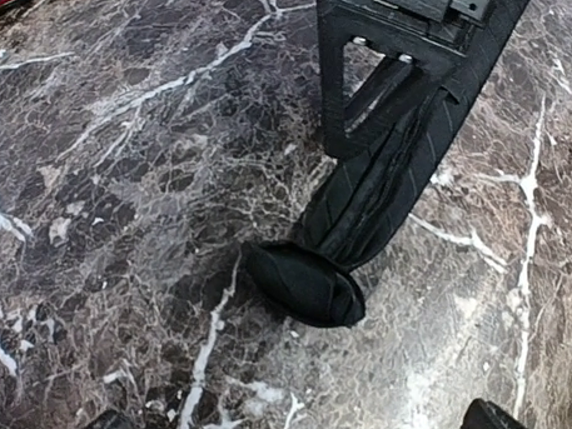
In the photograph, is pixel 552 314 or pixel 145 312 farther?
pixel 552 314

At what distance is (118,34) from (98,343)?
0.682ft

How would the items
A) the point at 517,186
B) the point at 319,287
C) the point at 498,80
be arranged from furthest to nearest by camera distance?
1. the point at 498,80
2. the point at 517,186
3. the point at 319,287

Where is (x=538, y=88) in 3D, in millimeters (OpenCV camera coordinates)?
(211, -105, 305)

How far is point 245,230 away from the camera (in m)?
0.222

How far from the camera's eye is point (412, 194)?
0.242 metres

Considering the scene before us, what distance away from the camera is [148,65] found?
0.855ft

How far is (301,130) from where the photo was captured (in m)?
0.252

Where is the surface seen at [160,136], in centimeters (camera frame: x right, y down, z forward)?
(-7.2, -4.5, 23.9)

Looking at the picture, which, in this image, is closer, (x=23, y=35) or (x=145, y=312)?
(x=145, y=312)

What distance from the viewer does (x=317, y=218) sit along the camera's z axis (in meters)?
0.229

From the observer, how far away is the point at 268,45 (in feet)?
0.918

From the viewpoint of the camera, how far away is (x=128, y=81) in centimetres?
25.3

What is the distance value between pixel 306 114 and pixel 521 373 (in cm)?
20.0

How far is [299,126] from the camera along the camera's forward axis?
0.253 m

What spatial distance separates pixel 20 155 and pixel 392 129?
229 millimetres

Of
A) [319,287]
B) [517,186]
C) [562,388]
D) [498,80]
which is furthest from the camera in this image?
[498,80]

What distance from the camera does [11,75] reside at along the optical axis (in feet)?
0.805

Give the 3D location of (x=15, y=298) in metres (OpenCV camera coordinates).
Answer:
(-0.140, 0.044, 0.189)

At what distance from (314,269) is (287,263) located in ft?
0.039

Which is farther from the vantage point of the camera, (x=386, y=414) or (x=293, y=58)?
(x=293, y=58)

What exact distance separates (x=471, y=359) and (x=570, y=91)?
262 millimetres

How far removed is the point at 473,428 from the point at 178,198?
0.181 meters
